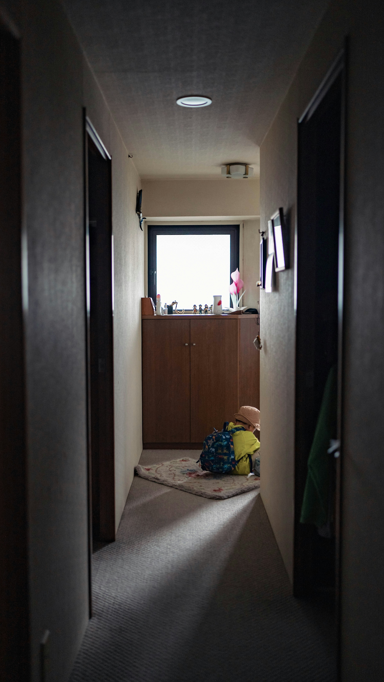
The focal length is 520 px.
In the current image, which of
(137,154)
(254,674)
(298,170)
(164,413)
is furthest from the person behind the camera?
(164,413)

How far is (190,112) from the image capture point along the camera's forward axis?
3.11 m

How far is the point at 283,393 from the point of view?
111 inches

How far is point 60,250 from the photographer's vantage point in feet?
5.90

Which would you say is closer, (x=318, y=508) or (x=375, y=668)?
(x=375, y=668)

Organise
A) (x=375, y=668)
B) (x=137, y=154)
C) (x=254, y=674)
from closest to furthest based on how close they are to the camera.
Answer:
1. (x=375, y=668)
2. (x=254, y=674)
3. (x=137, y=154)

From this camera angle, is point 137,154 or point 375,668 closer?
point 375,668

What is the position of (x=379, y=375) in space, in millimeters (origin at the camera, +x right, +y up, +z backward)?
(486, -89, -1346)

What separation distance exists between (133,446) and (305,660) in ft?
7.88

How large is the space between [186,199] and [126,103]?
215cm

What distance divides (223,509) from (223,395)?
1591mm

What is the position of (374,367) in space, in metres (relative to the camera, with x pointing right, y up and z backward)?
(0.49, -0.07, -1.38)

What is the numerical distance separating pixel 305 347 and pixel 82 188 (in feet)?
4.01

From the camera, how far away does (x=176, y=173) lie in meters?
4.74

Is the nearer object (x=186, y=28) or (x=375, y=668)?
(x=375, y=668)

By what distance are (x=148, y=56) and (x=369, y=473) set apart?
200cm

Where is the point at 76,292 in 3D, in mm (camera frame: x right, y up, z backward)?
(-454, 191, -2039)

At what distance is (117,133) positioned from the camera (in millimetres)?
3347

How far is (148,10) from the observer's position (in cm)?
194

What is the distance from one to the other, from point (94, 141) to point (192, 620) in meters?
2.27

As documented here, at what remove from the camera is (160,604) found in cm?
239

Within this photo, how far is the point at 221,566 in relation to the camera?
2757mm

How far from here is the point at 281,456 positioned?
2.90m
